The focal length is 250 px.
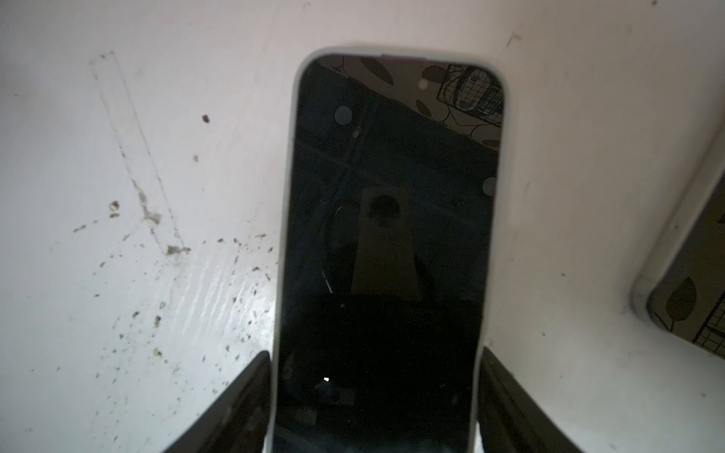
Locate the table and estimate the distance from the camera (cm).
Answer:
(118, 353), 11.6 cm

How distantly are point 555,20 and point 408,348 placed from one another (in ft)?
0.414

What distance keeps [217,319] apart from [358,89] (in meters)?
0.108

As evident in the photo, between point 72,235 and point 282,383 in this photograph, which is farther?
point 72,235

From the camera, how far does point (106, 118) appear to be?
0.357 ft

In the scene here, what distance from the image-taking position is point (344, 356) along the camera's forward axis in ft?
0.290

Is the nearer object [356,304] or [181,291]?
[356,304]

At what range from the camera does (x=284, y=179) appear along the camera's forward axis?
4.15 inches

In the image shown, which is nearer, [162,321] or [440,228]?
[440,228]

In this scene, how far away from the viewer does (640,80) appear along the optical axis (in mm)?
96

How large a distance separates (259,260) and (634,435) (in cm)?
16.9

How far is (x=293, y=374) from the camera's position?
0.291ft

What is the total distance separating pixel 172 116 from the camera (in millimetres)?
107

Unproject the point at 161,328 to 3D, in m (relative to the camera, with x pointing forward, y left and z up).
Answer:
(0.114, 0.094, -0.045)

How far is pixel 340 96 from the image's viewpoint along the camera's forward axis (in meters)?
0.090

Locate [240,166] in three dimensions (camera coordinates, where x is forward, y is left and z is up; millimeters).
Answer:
(107, 55, 21)

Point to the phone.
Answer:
(391, 216)

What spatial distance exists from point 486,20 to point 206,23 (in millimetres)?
112

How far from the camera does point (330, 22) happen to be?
0.331 ft
